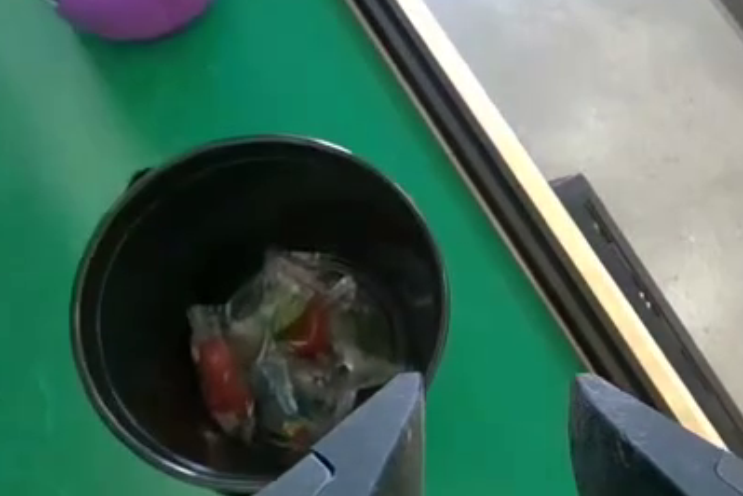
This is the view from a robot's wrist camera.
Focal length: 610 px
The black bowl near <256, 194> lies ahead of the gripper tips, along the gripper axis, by 7.5 in.
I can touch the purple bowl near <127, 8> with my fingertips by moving 7.9 in left, 3.7 in up and 11.5 in forward.
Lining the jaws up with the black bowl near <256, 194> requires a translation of 4.1 in left and 0.2 in up.
